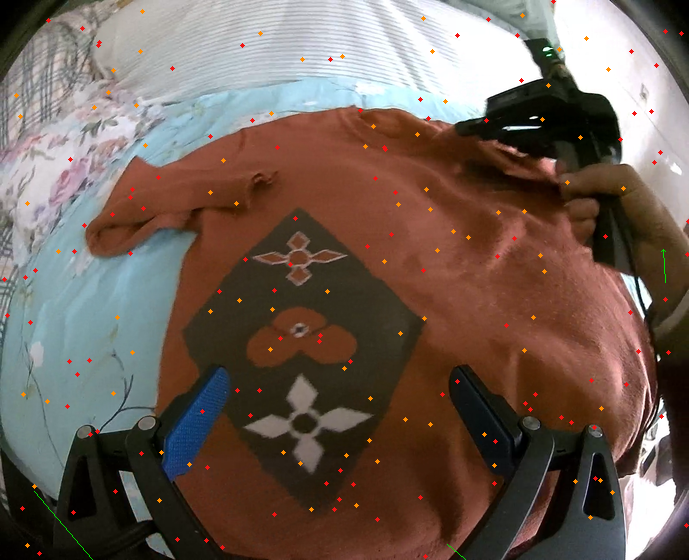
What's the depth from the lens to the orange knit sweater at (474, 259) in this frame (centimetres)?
22.3 centimeters.
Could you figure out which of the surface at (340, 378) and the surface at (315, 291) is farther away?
The surface at (315, 291).
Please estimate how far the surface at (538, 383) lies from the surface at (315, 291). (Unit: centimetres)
17.7 centimeters.
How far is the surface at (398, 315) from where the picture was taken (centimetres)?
18.5 centimeters.
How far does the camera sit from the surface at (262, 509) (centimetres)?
10.7 centimeters.
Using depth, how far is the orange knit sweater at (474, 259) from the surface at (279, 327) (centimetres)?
18.0 centimeters.
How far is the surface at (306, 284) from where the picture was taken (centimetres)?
19.6 centimeters.
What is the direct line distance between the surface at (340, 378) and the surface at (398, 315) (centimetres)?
6.3 centimeters.
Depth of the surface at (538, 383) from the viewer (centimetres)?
13.8 centimeters.
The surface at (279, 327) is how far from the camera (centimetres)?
17.3 centimeters.
